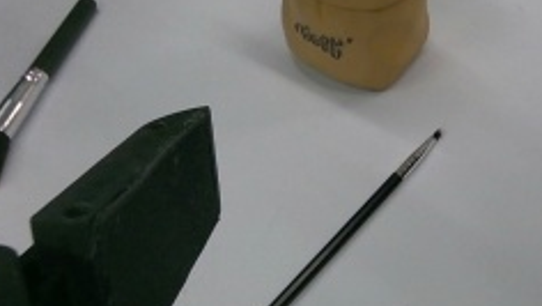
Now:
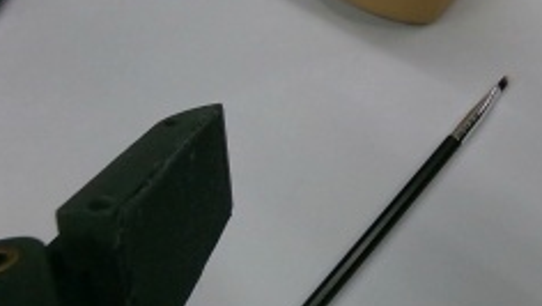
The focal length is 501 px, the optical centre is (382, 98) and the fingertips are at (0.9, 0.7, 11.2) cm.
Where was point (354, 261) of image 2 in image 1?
[316, 265]
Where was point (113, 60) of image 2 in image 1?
[141, 118]
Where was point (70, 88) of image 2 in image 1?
[107, 139]
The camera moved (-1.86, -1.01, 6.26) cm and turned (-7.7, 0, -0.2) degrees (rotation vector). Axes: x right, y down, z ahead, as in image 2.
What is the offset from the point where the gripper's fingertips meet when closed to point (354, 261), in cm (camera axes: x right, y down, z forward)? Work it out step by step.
Match in image 1: (316, 265)
Lens distortion: small
Without the rotation = (316, 265) rotated by (7.7, 0, 0.2) degrees = (318, 193)
Parallax in y = 193 - 261 = -68 px
Pixels from centre = 193 - 98 = 95 px
Depth = (focal length * move down - pixels from centre * move ahead) / parallax = (501 * (-1.01) - 95 * 6.26) / (-68) = (-506.01 - 594.7) / (-68) = -1100.71 / (-68) = 16.2 cm
Right of the camera = (x - centre x) * depth / focal length = (354 - 382) * 16.2 / 501 = -0.9 cm
Down from the camera = (y - centre y) * depth / focal length = (261 - 98) * 16.2 / 501 = 5.3 cm
Offset = (right, down, depth) - fingertips = (-0.9, 5.3, 16.2) - (0.9, 0.7, 11.2) = (-1.8, 4.6, 5.0) cm
Between the fingers? no
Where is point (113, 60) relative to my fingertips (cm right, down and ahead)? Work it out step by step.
Match in image 1: (141, 118)
Lens distortion: small
Without the rotation = (141, 118) rotated by (7.7, 0, 0.2) degrees = (140, 50)
Parallax in x = 140 - 113 = 27 px
Pixels from centre = 140 - 382 = -242 px
Depth = (focal length * move right - pixels from centre * move ahead) / parallax = (501 * (-1.86) - (-242) * 6.26) / 27 = (-931.86 - (-1514.92)) / 27 = 583.06 / 27 = 21.6 cm
Right of the camera = (x - centre x) * depth / focal length = (113 - 382) * 21.6 / 501 = -11.6 cm
Down from the camera = (y - centre y) * depth / focal length = (60 - 98) * 21.6 / 501 = -1.6 cm
Offset = (right, down, depth) - fingertips = (-11.6, -1.6, 21.6) - (0.9, 0.7, 11.2) = (-12.5, -2.3, 10.4) cm
Between the fingers? no
